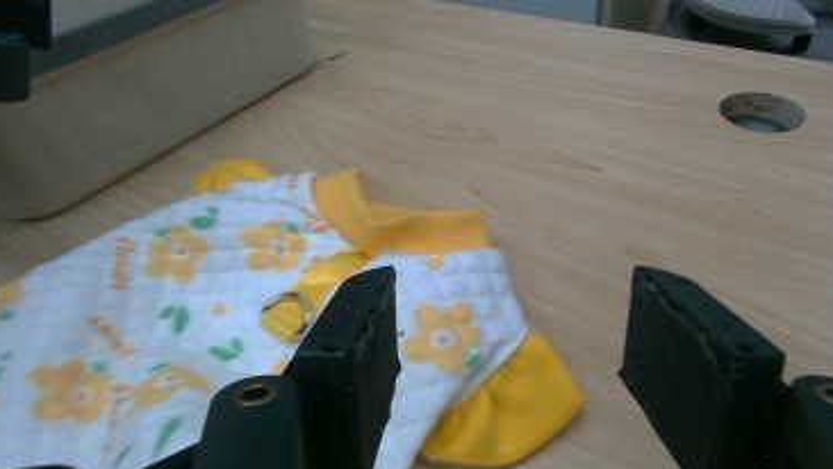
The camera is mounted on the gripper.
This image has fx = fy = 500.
Question: Verify: width of the yellow cuff at (508, 417) > 0.01 m? Reply YES or NO.
Answer: YES

Question: From the camera, how far is the yellow cuff at (508, 417), in meters? Just the number.
Answer: 0.179

Question: Length of the yellow cuff at (508, 417) (longest side), in meters? Just the number.
Answer: 0.053

